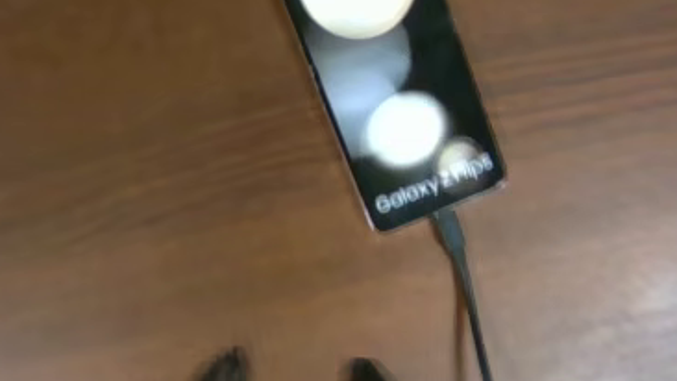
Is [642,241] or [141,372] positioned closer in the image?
[141,372]

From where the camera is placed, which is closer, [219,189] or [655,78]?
[219,189]

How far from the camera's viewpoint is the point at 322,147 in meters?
0.289

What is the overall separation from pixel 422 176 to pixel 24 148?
188 mm

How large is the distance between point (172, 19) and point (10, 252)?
13.5 centimetres

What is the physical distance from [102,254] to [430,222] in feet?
0.524

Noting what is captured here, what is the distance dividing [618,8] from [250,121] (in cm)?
18.9

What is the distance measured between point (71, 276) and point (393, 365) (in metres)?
0.165

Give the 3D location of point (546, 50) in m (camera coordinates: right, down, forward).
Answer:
(0.101, -0.068, 0.297)

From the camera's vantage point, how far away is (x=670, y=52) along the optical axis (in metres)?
0.305

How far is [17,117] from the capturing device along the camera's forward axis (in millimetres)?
269

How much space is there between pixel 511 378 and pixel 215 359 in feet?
0.500

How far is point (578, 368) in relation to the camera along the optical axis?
322 mm

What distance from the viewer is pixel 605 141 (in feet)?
1.007

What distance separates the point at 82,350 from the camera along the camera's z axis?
288 millimetres

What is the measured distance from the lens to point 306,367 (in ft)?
0.995

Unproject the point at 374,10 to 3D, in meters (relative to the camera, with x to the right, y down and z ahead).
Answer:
(0.016, -0.084, 0.277)

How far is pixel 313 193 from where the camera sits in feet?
0.957

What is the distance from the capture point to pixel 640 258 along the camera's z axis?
318mm

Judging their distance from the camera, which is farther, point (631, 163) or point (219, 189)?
point (631, 163)

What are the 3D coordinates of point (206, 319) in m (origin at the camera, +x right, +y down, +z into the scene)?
(-0.065, 0.063, 0.293)
